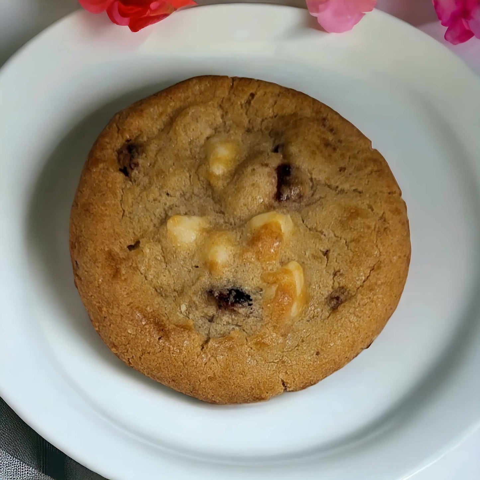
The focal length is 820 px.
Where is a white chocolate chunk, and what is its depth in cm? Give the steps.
Position in the image: (286, 290)
Edges: (284, 316), (289, 262)
Span in pixels = √((289 - 284)² + (316 - 262)²) = 54 px
True span ≈ 1.4 cm
Distance = focal length · true span / span in pixels = 820 · 1.4 / 54 = 21.3 cm
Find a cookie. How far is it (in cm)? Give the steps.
Position in the image: (238, 239)
Edges: (77, 196), (403, 284)
Span in pixels = √((403 - 77)² + (284 - 196)²) = 338 px
True span ≈ 9.0 cm
Distance = focal length · true span / span in pixels = 820 · 9.0 / 338 = 21.8 cm
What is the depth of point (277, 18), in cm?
23.4
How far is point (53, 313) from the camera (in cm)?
23.0
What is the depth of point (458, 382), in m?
0.227
